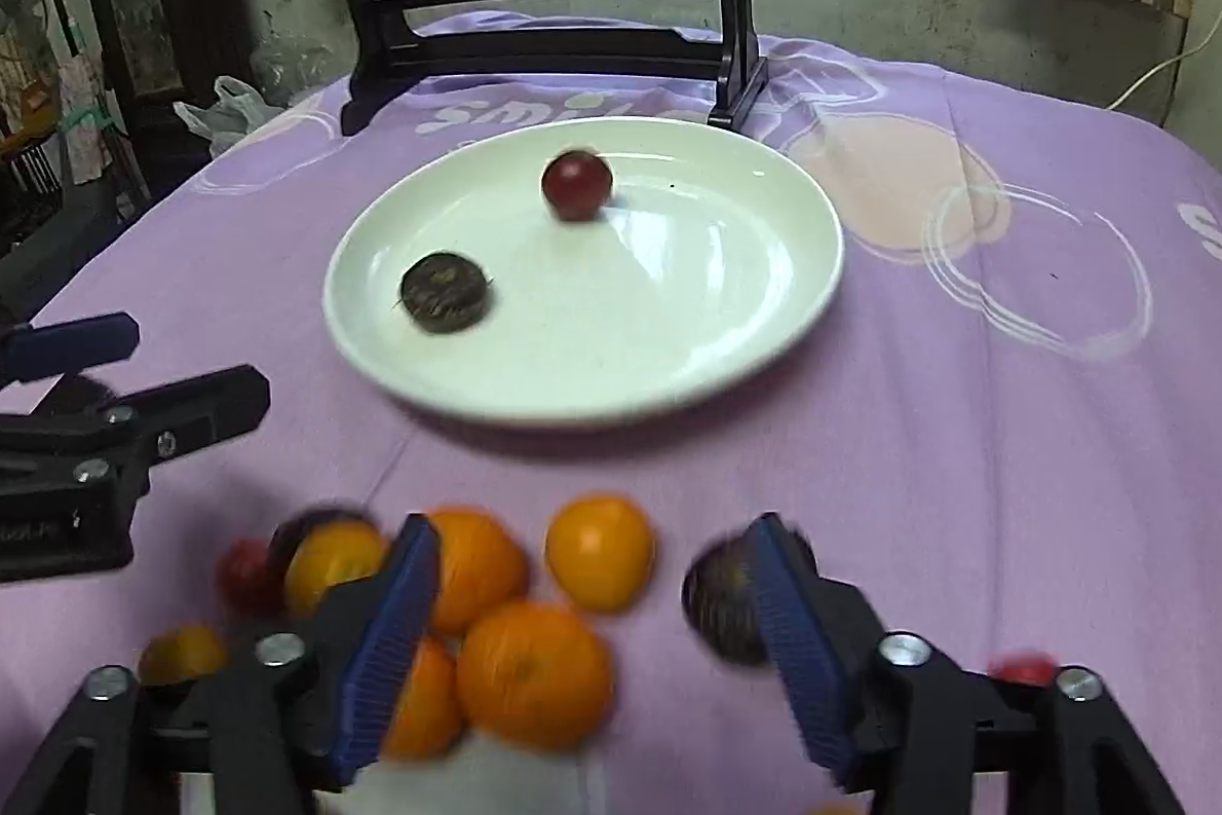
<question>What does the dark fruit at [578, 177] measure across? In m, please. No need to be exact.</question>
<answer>0.04 m</answer>
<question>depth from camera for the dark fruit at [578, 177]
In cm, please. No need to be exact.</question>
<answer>34 cm</answer>
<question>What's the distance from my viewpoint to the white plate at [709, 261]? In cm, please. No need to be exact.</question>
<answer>32 cm</answer>
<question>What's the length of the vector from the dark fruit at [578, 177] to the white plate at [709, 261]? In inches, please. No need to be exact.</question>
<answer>3 in</answer>
